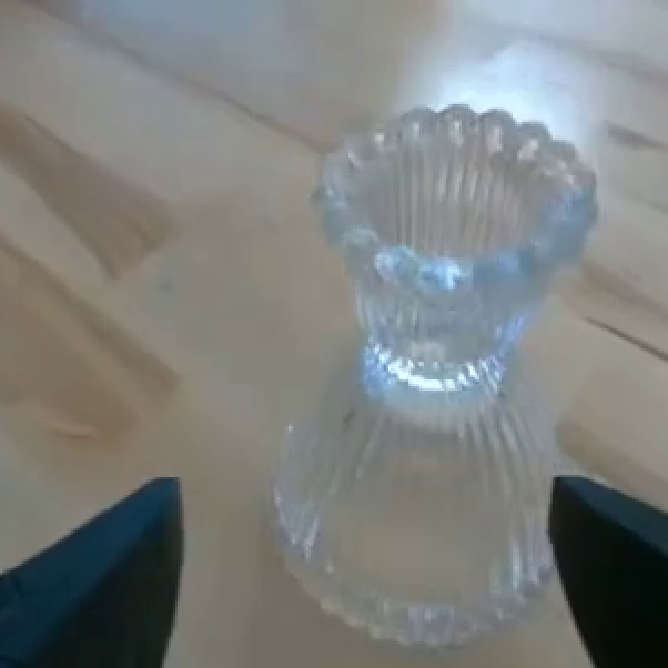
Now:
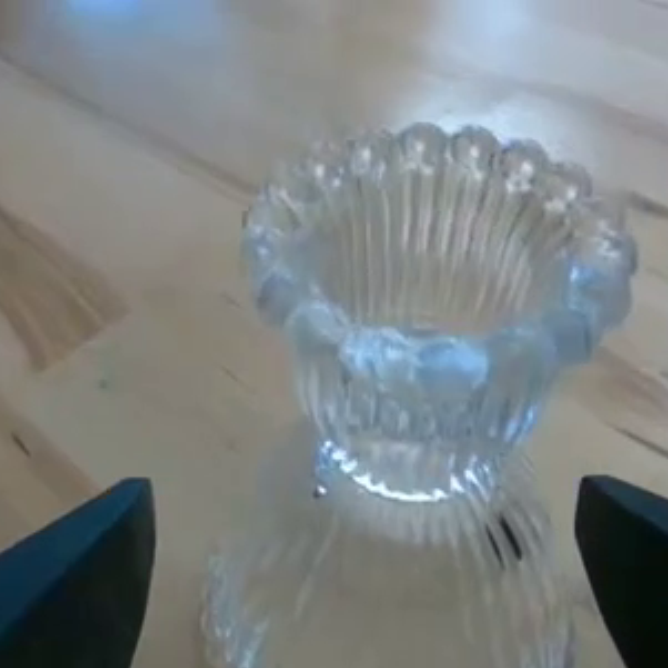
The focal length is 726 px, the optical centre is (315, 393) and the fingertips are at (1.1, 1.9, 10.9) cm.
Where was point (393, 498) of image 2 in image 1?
[423, 385]
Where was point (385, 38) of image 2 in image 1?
[405, 1]
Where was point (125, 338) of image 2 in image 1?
[181, 252]
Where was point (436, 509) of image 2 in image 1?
[457, 394]
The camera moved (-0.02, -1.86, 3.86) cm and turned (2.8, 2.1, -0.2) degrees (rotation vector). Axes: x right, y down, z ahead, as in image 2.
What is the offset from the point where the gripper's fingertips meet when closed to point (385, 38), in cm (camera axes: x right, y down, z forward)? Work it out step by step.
Match in image 1: (405, 1)
Lens distortion: small, but the point shifts too little to triangulate reliably
Depth ≈ 29.2 cm
Right of the camera = (x − centre x) × depth ÷ focal length = (385 − 315) × 29.2 ÷ 726 = 2.8 cm
Down from the camera = (y − centre y) × depth ÷ focal length = (38 − 393) × 29.2 ÷ 726 = -14.3 cm
Offset = (right, down, depth) − fingertips = (2.8, -14.3, 29.2) − (1.1, 1.9, 10.9) = (1.7, -16.2, 18.3) cm
Between the fingers? no
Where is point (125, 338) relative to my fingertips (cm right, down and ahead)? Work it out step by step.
Match in image 1: (181, 252)
Lens distortion: small
With the camera's turn undone = (181, 252) rotated by (-2.8, -2.1, 0.2) degrees = (155, 287)
Disparity in y = 287 − 338 = -51 px
Pixels from centre = 287 − 393 = -106 px
Depth = (focal length × move down − pixels from centre × move ahead) ÷ disparity = (726 × (-1.86) − (-106) × 3.86) ÷ (-51) = (-1350.36 − (-409.16)) ÷ (-51) = -941.2 ÷ (-51) = 18.5 cm
Right of the camera = (x − centre x) × depth ÷ focal length = (125 − 315) × 18.5 ÷ 726 = -4.8 cm
Down from the camera = (y − centre y) × depth ÷ focal length = (338 − 393) × 18.5 ÷ 726 = -1.4 cm
Offset = (right, down, depth) − fingertips = (-4.8, -1.4, 18.5) − (1.1, 1.9, 10.9) = (-5.9, -3.3, 7.6) cm
Between the fingers? no
